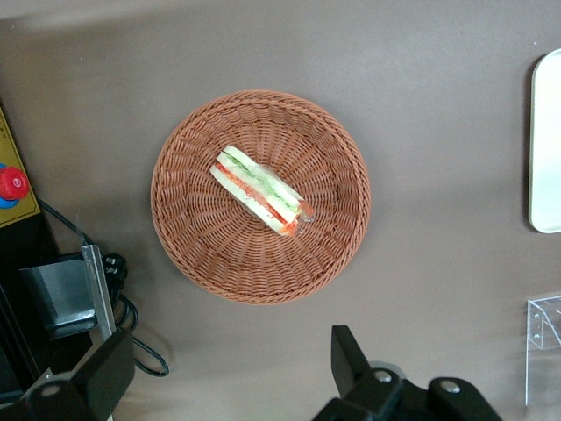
Assuming the lens faces north, is the sandwich at (260,190) west or east of the red button at (11,185)?
Answer:
east
Going to the sandwich at (260,190) after the red button at (11,185), would the gripper head right or left?
Answer:
right
Hit the cream tray at (547,140) sideways toward the nearest side edge of the frame. Which way is that, left or right?
Answer:
right
